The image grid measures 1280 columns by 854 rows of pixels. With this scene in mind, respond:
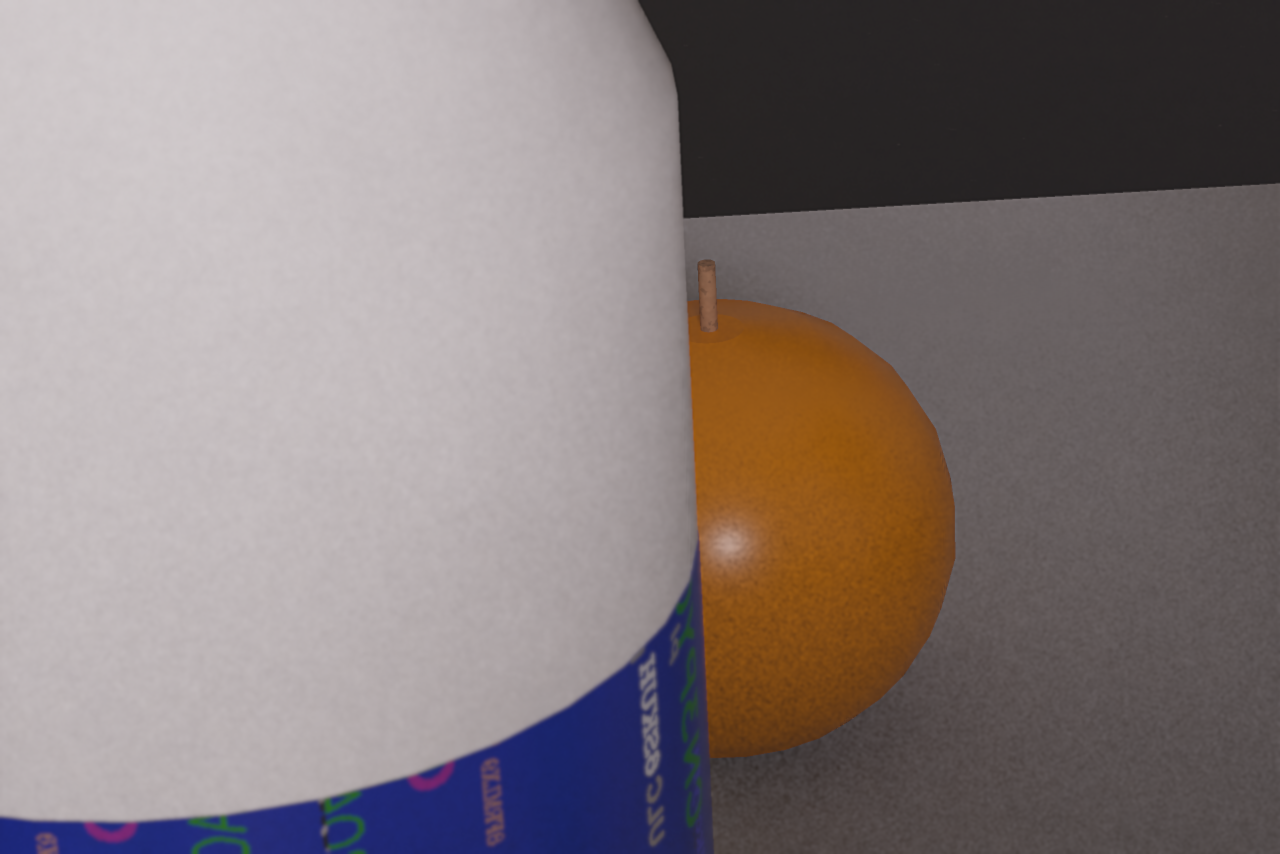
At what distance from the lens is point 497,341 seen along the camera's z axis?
0.243m

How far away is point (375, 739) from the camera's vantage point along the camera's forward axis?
0.249m

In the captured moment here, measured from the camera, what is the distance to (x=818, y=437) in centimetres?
50.8

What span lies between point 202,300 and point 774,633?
280mm

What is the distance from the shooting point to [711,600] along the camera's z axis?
0.503 m

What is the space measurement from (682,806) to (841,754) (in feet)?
0.864

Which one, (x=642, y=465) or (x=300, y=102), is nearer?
(x=300, y=102)

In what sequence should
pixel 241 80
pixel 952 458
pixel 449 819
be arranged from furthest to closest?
1. pixel 952 458
2. pixel 449 819
3. pixel 241 80

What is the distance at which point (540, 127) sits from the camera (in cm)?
24.5

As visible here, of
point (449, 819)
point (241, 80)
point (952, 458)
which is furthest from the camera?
point (952, 458)

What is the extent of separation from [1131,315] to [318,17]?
0.450 metres

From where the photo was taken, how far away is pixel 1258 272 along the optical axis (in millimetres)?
685

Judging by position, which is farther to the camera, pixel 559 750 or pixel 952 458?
pixel 952 458

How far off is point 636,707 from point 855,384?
254 mm

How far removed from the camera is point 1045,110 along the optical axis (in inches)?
104.93

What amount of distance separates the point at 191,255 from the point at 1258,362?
0.440 m

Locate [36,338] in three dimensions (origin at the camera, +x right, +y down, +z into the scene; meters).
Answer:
(-0.038, -0.006, 0.232)

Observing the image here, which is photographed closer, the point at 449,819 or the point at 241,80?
the point at 241,80

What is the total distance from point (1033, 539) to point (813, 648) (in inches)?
3.80

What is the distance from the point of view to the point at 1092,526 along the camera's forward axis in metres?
0.599

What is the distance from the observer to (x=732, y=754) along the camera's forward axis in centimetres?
52.6

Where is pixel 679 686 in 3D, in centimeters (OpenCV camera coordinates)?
(0.3, 1.9, 27.4)

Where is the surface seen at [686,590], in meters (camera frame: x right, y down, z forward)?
(0.003, 0.012, 0.274)
